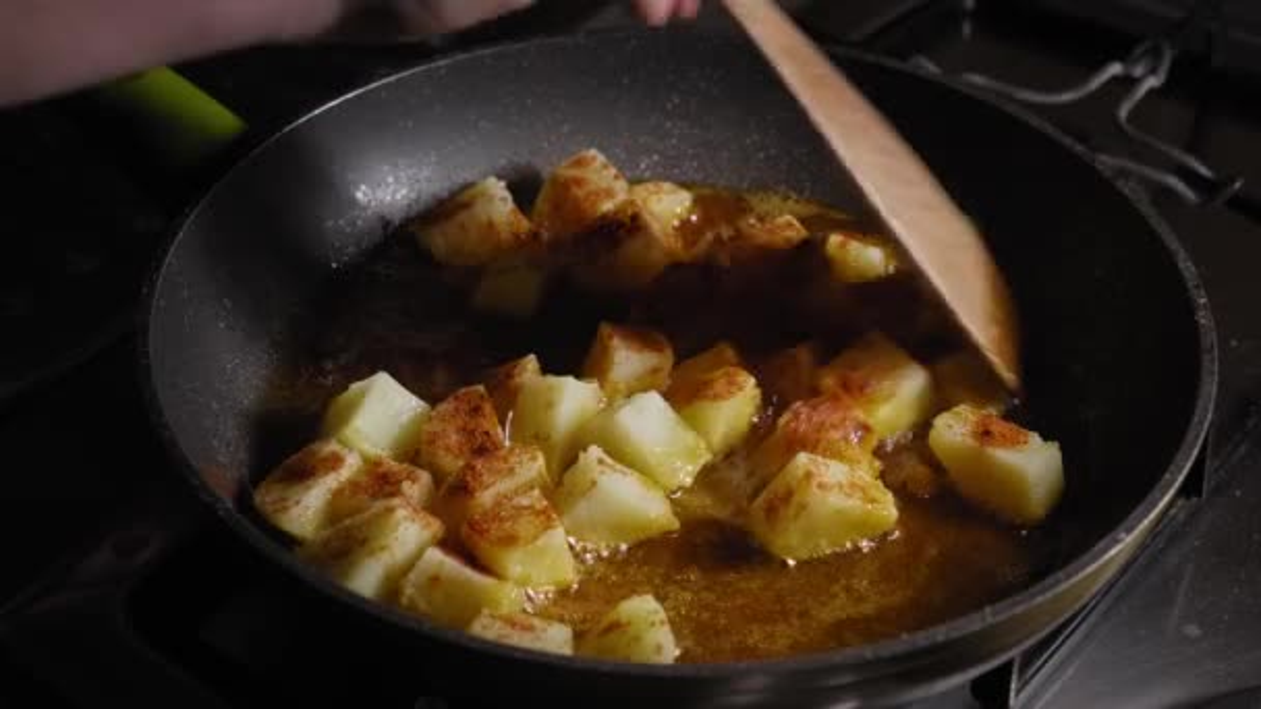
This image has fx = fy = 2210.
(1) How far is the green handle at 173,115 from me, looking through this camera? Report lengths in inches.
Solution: 25.6 in.
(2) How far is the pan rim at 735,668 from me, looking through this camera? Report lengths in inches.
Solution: 19.5 in.
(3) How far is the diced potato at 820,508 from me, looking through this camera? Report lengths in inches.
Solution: 23.3 in.
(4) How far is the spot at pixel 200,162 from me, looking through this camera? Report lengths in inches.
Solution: 25.8 in.
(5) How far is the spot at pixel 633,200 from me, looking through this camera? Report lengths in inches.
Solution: 27.7 in.
